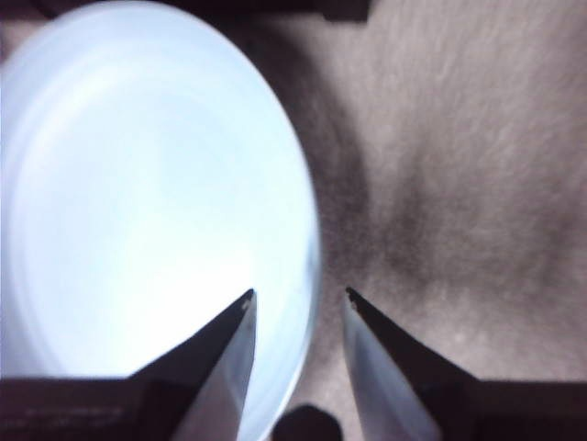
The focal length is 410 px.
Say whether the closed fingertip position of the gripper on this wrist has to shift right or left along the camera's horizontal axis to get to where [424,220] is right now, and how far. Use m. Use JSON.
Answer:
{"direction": "right", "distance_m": 0.046}

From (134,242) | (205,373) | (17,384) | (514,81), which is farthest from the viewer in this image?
(134,242)

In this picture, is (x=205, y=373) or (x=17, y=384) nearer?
(x=17, y=384)

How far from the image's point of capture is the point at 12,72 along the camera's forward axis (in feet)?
0.644

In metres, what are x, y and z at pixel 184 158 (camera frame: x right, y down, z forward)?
(-0.053, -0.028, 0.190)

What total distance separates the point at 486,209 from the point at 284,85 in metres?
0.095

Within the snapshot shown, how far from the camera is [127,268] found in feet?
0.656

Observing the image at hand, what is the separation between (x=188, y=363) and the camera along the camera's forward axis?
8.5 cm

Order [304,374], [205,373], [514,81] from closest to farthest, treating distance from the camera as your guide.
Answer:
[205,373] → [514,81] → [304,374]

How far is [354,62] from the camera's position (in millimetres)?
164

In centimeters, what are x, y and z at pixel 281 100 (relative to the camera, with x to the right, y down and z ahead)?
(-0.8, -5.1, 17.7)

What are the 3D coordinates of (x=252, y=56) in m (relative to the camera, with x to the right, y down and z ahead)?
(-0.021, -0.072, 0.183)

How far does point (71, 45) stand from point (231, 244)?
119 mm

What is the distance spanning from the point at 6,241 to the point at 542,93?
25.1 cm

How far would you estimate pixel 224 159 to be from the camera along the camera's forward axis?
0.594ft

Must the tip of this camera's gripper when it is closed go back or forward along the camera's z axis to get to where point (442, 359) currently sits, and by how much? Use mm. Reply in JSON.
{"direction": "back", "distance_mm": 45}

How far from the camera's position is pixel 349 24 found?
16.6 centimetres

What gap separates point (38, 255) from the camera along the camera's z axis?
0.216 m

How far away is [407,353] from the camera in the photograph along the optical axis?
0.297 ft

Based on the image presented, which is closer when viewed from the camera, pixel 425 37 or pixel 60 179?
pixel 425 37

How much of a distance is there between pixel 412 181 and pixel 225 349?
96mm

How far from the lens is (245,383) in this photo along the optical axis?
0.372 feet

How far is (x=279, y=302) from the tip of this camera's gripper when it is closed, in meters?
0.037

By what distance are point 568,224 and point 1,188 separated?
0.832 ft

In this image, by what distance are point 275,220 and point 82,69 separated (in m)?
0.121

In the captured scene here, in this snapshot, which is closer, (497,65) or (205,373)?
(205,373)

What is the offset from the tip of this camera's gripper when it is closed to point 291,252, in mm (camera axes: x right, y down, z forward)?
(-4, -12, 34)
